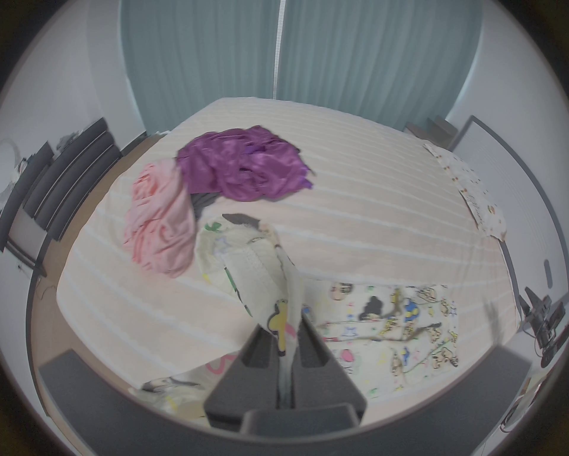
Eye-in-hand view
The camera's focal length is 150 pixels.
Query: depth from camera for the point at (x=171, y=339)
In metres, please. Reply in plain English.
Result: The point at (x=171, y=339) lies at roughly 0.186 metres from the camera.
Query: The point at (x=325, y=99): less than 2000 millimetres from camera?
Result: Yes
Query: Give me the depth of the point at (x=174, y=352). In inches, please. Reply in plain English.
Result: The distance between the lens and the point at (x=174, y=352) is 6.9 inches.
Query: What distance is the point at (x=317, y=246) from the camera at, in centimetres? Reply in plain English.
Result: In camera coordinates, the point at (x=317, y=246) has a depth of 30.8 centimetres.
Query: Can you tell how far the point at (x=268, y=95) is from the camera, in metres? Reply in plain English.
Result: The point at (x=268, y=95) appears at a camera distance of 1.066 metres.
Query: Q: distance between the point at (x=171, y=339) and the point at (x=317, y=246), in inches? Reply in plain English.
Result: The 3D distance between the point at (x=171, y=339) and the point at (x=317, y=246) comes to 12.6 inches.
